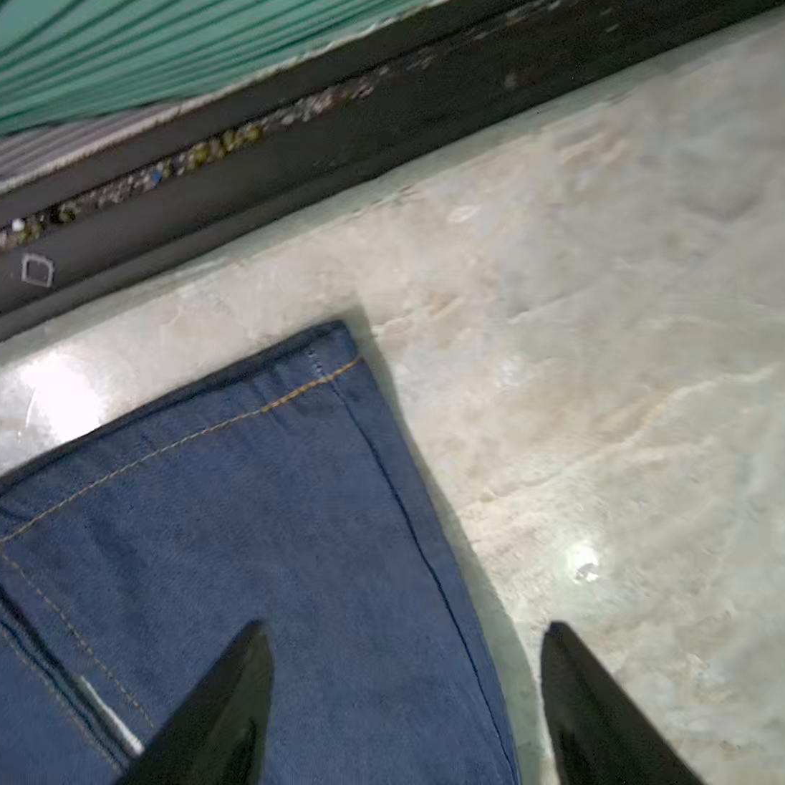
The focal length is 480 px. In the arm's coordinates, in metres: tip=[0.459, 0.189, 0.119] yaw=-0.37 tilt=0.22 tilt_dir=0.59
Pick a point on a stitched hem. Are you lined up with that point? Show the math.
Stitched hem: at (350, 365)
Where the gripper would land: (365, 431)
Error right in the image ≈ -0.005 m
Error up in the image ≈ 0.026 m
Image right, in the arm's axes = (cos(yaw), sin(yaw)) = (cos(-0.37), sin(-0.37)) = (0.932, -0.362)
Image up, in the arm's axes = (-sin(yaw), cos(yaw)) = (0.362, 0.932)
Move = error right × image right + error up × image up = -0.005 × (0.932, -0.362) + 0.026 × (0.362, 0.932) = (0.005, 0.026) m
Target = tip + move = (0.459, 0.189) + (0.005, 0.026) = (0.464, 0.215) m
Length of the move = √(0.005² + 0.026²) = 0.026 m
Lined up (within 0.02 m)? 0.026 ≥ 0.02, so no
